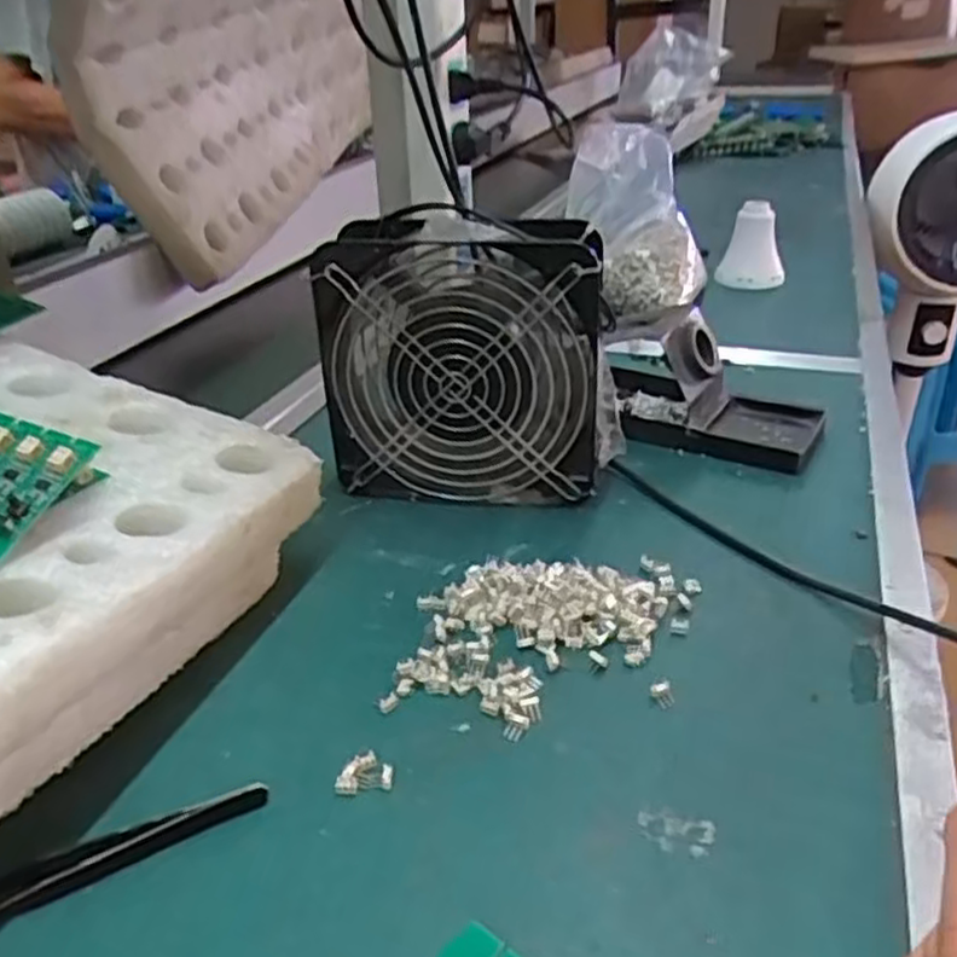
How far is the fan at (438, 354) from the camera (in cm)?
48.2
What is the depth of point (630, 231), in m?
0.710
